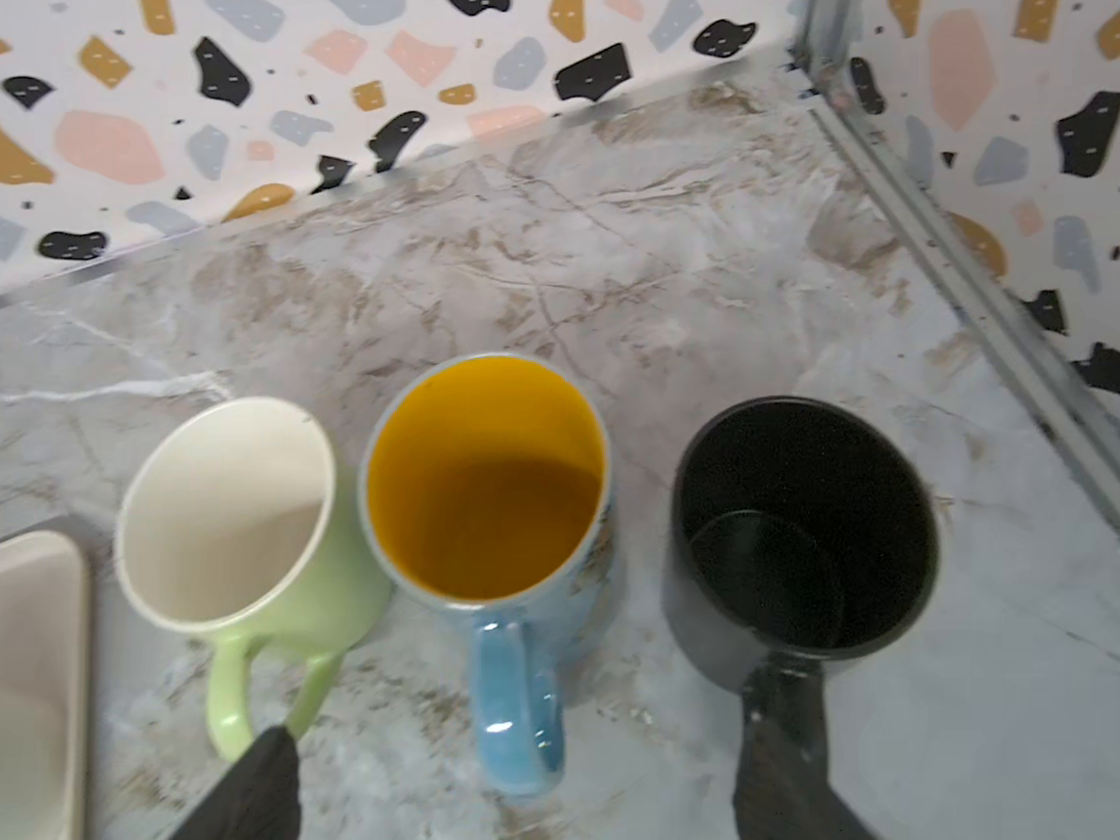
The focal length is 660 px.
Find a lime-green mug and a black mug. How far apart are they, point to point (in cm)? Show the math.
Lime-green mug: at (212, 513), depth ≈ 26.8 cm
Black mug: at (803, 529), depth ≈ 29.0 cm
Difference in the image plane ≈ 25.2 cm
Depth difference = 29.0 − 26.8 = 2.2 cm
Straight-line distance = √(difference in the image plane² + depth difference²) = √(25.2² + 2.2²) = 25.3 cm
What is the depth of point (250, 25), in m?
0.393
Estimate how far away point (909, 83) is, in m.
0.426
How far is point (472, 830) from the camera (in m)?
0.264
